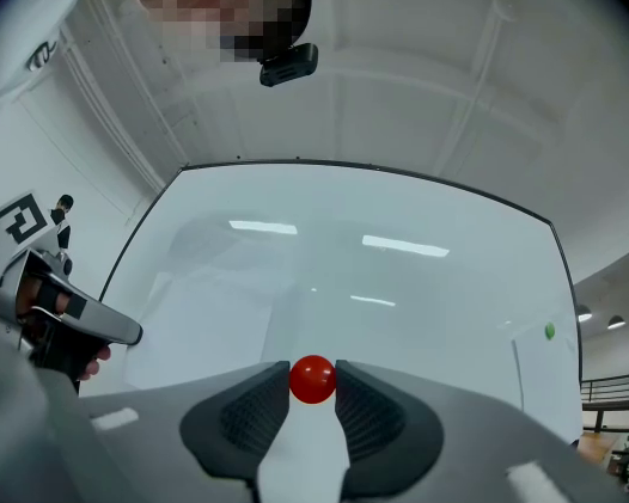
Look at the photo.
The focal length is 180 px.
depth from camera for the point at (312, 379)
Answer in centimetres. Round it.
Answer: About 9 centimetres
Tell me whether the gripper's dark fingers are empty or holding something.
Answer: They are holding something, a red ball.
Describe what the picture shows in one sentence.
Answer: A gripper with two dark, ridged fingers holds a small red ball in front of a large, glossy white board with a dark frame, while another handheld gripper device is visible on the left.
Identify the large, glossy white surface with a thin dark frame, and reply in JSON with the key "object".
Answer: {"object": "whiteboard"}
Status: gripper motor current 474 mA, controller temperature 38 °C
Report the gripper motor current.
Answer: 474 mA
